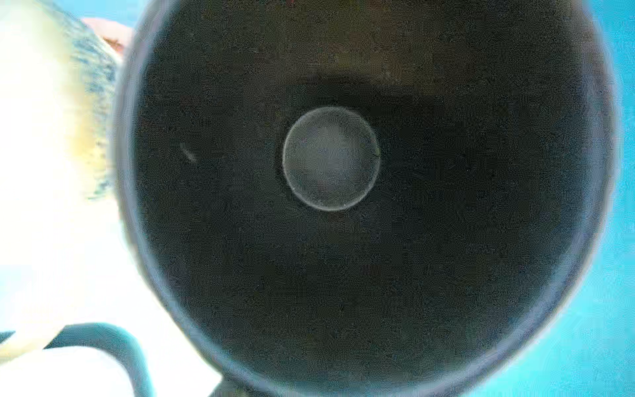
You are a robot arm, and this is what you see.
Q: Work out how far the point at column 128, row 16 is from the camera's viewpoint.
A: Approximately 13.4 centimeters.
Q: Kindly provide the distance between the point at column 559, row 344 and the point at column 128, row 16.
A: Looks like 36.1 centimeters.
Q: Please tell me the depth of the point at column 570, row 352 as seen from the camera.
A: The camera is 16.7 centimeters from the point at column 570, row 352.
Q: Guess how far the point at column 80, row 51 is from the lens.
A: The point at column 80, row 51 sits about 7.3 centimeters away.
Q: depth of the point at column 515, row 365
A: It's roughly 16.8 centimeters from the lens.
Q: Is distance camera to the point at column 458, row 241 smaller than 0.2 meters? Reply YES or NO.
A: YES.
